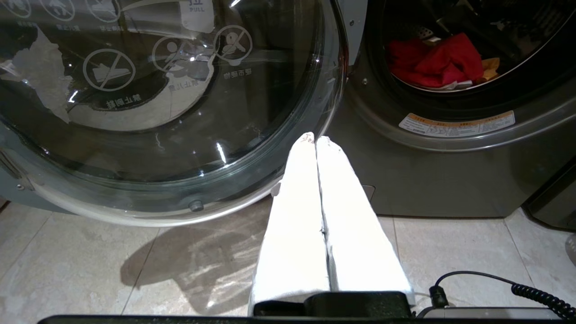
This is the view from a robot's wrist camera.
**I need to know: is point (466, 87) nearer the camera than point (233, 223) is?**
Yes

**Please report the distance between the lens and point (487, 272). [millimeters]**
753 millimeters

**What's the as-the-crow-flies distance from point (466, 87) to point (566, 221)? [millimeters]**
506 millimeters

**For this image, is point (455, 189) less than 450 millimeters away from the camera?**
No

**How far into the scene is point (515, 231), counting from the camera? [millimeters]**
831 millimeters

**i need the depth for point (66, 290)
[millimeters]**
737 millimeters

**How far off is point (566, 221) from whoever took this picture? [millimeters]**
797 millimeters

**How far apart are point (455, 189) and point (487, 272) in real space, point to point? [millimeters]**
231 millimeters

